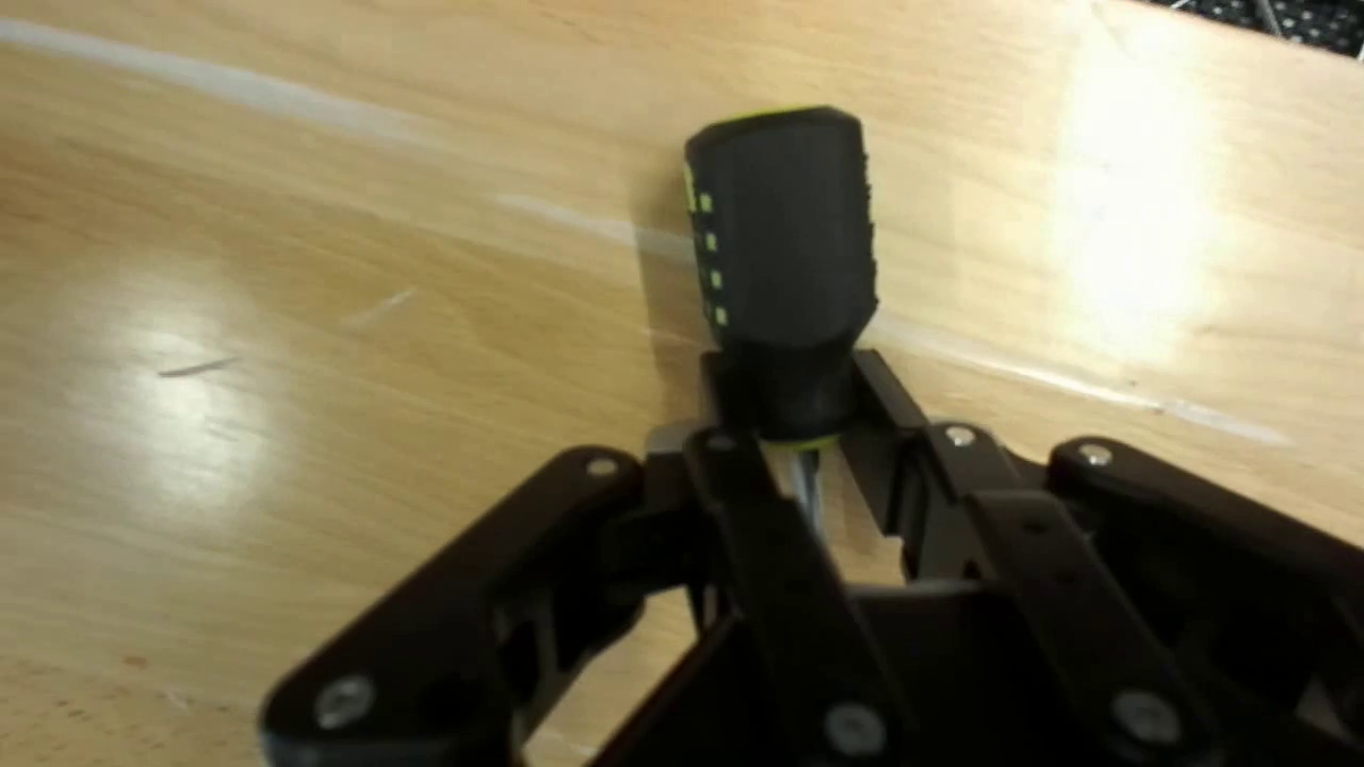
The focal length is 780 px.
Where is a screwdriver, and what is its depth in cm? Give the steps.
Location: (779, 193)
Edge pixels: (710, 329), (872, 312)
Apparent size = sqrt((872 - 710)**2 + (329 - 312)**2) = 163 px
True size ~ 3.0 cm
Distance = focal length * true size / apparent size = 780 * 3.0 / 163 = 14.4 cm
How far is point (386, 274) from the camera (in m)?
0.168
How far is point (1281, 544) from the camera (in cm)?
9.9
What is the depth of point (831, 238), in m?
0.140
